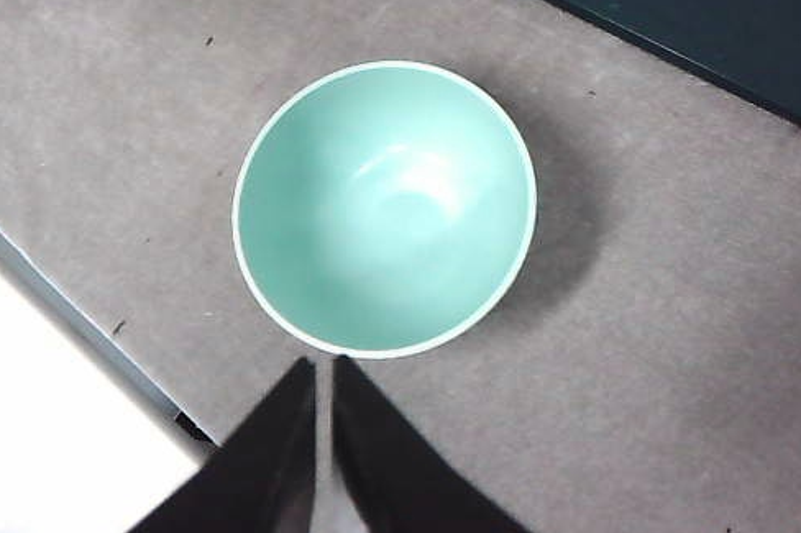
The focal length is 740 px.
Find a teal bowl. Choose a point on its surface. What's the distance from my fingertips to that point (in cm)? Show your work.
Where the fingertips would meet: pixel (325, 380), depth ≈ 12.3 cm
Teal bowl: pixel (384, 192), depth ≈ 32.9 cm
Forward = object depth − fingertip depth = 32.9 − 12.3 = 20.6 cm
Right of the fingertips ≈ 2.8 cm
Down from the fingertips ≈ -3.4 cm
Total distance = √(forward² + right² + down²) = √(20.6² + 2.8² + (-3.4)²) = 21.1 cm
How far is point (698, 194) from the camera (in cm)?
30.2
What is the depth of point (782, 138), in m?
0.298
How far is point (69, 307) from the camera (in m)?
0.384
